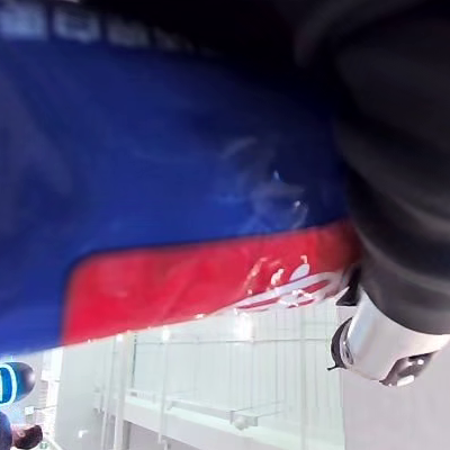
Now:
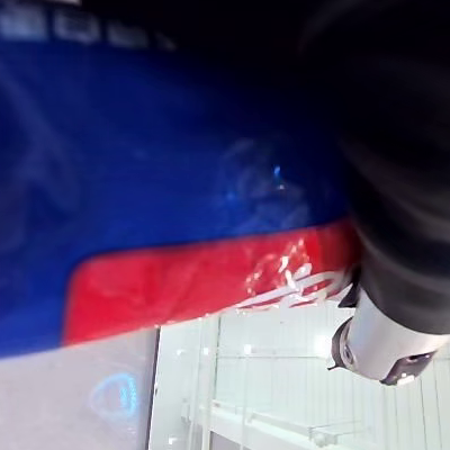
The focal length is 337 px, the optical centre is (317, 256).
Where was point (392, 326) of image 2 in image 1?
on the gripper
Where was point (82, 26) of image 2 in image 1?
on the gripper
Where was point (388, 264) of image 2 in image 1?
on the gripper
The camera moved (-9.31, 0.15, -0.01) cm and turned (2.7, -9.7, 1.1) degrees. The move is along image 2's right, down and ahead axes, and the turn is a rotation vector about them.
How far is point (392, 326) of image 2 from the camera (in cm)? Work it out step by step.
Same point in image 1: it moves with the camera, so can't triangulate
Depth ≈ 10.5 cm
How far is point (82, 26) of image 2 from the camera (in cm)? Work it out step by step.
Same point in image 1: it moves with the camera, so can't triangulate
Depth ≈ 5.1 cm
